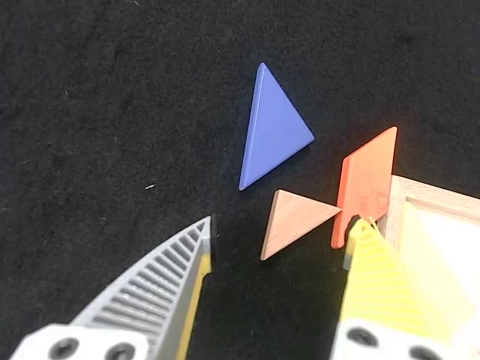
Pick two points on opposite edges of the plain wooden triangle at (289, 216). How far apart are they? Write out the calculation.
Physical size ≈ 2.5 cm
Edge pixels: (274, 193), (302, 236)
Size in the image = sqrt((302 - 274)^2 + (236 - 193)^2) = 51 px
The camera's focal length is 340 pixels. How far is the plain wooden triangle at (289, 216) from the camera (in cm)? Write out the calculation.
Depth = focal length * physical size / size in the image = 340 * 2.5 / 51 = 16.7 cm
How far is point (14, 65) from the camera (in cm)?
15.5
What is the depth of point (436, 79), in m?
0.206
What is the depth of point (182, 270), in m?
0.111
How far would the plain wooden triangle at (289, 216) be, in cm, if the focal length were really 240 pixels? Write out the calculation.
Depth = focal length * physical size / size in the image = 240 * 2.5 / 51 = 11.8 cm
